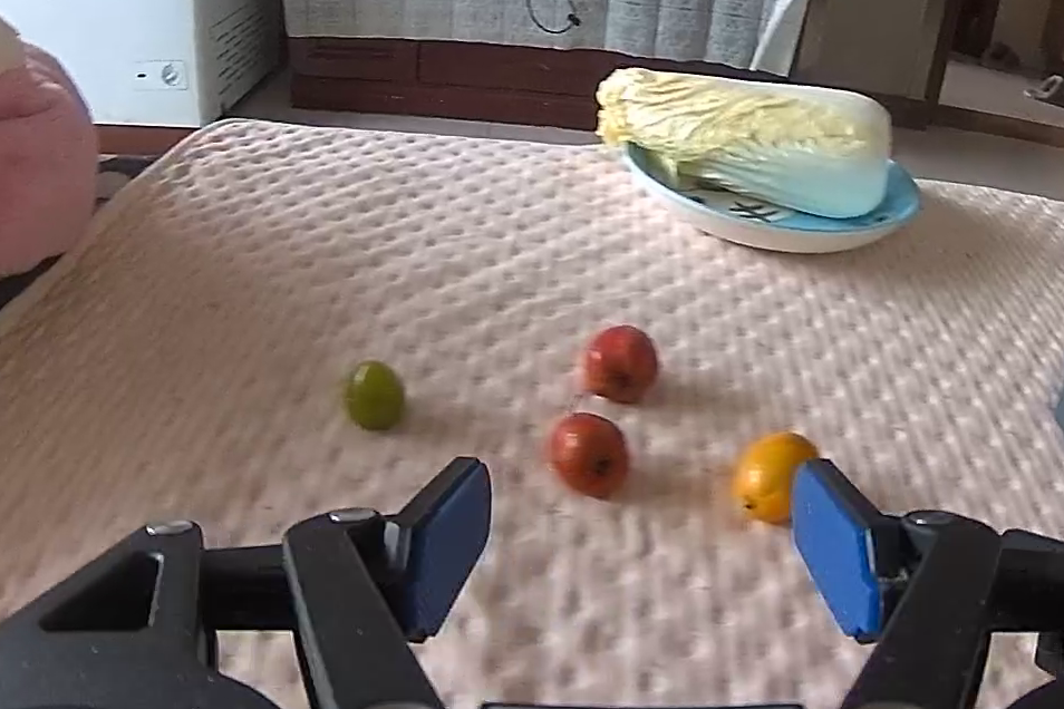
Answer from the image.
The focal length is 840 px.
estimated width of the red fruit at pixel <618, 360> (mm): 32
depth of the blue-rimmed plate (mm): 493
